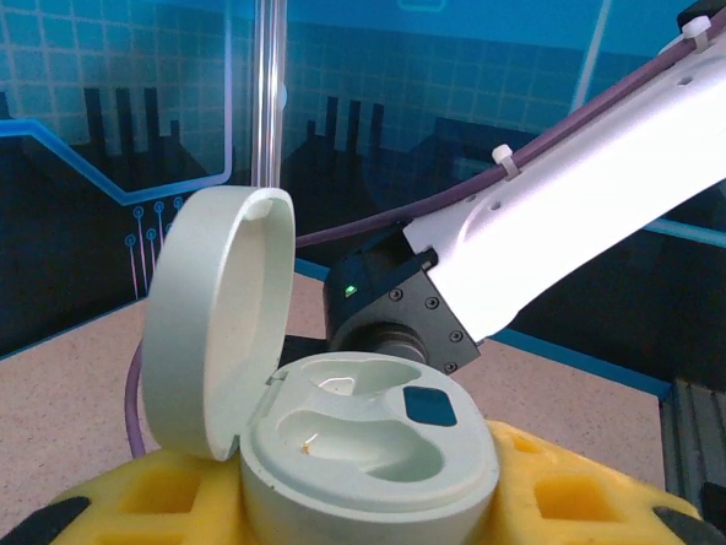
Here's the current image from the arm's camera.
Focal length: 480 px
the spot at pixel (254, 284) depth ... 0.094 m
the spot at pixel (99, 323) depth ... 0.641 m
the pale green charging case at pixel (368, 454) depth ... 0.070 m
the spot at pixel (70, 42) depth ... 0.547 m
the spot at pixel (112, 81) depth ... 0.604 m
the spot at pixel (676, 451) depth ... 0.534 m
